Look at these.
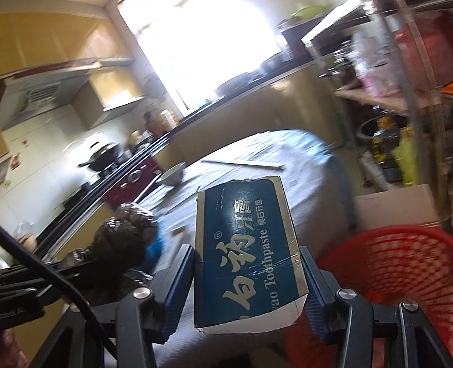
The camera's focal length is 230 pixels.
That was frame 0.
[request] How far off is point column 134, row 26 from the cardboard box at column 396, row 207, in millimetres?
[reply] 2796 millimetres
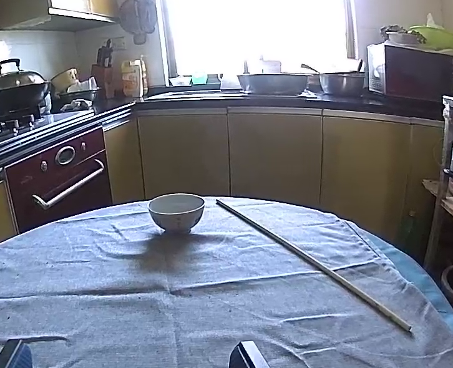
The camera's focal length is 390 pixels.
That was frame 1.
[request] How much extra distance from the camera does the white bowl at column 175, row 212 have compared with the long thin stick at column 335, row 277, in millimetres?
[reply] 173 millimetres
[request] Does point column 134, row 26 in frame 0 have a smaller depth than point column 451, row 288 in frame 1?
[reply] No
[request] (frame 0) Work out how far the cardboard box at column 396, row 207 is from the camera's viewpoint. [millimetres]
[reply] 406 millimetres
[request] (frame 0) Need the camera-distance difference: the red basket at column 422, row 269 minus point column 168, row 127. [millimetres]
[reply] -2037 millimetres
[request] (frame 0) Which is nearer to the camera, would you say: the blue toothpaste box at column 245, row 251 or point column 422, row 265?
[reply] The blue toothpaste box at column 245, row 251
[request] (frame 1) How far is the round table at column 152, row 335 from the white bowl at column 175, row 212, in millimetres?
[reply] 341 millimetres
